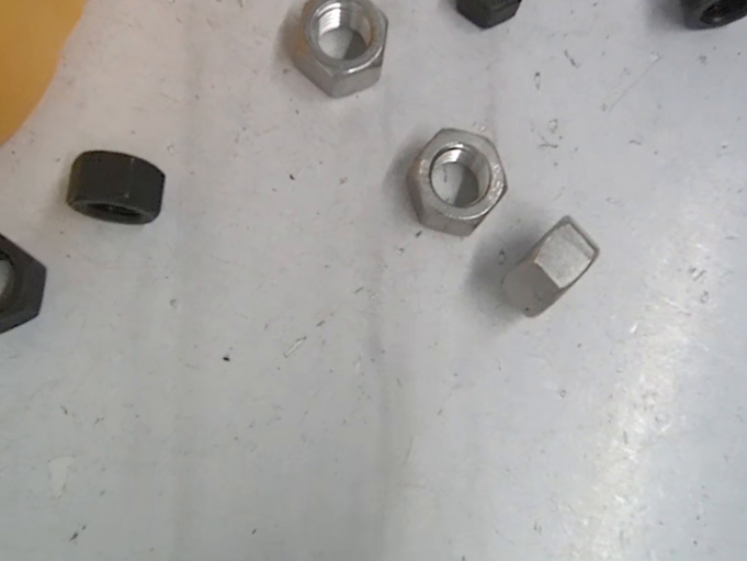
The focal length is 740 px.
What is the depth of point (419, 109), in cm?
20.7
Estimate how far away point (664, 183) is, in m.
0.212
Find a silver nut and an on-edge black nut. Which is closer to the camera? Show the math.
Silver nut: at (454, 180), depth ≈ 19.9 cm
On-edge black nut: at (117, 184), depth ≈ 17.4 cm
Compare the depths: 17.4 < 19.9
Answer: on-edge black nut
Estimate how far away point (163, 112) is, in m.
0.198
